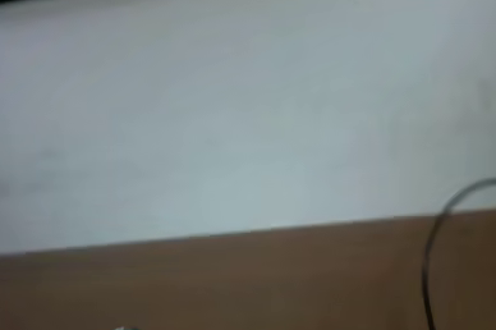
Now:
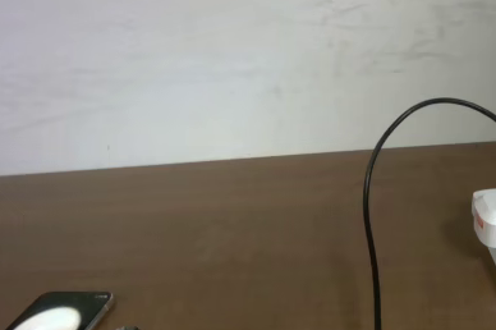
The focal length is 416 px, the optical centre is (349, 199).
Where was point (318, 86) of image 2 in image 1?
[369, 158]
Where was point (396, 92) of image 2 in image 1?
[443, 161]
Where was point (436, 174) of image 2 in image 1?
[487, 241]
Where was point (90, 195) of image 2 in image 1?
[160, 264]
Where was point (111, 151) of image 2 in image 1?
[179, 222]
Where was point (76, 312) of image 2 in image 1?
out of view
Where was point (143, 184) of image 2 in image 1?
[207, 254]
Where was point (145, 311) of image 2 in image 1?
out of view
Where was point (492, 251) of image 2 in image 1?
out of view
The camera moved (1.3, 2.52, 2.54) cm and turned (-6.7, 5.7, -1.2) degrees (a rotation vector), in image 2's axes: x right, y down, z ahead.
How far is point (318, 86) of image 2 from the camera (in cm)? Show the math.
In image 1: (369, 158)
Lens distortion: small
With the camera's turn undone = (369, 158) rotated by (6.7, -5.7, 1.2) degrees = (329, 108)
Disparity in y = 108 - 86 = 22 px
Pixels from centre = 108 - 199 = -91 px
Depth = (focal length × move down - pixels from centre × move ahead) / disparity = (416 × 2.52 - (-91) × 2.54) / 22 = (1048.32 - (-231.14)) / 22 = 1279.46 / 22 = 58.2 cm
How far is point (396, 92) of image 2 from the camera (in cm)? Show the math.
In image 1: (443, 161)
Lens distortion: small
With the camera's turn undone = (443, 161) rotated by (6.7, -5.7, 1.2) degrees = (403, 114)
Disparity in y = 114 - 92 = 22 px
Pixels from centre = 114 - 199 = -85 px
Depth = (focal length × move down - pixels from centre × move ahead) / disparity = (416 × 2.52 - (-85) × 2.54) / 22 = (1048.32 - (-215.9)) / 22 = 1264.22 / 22 = 57.5 cm
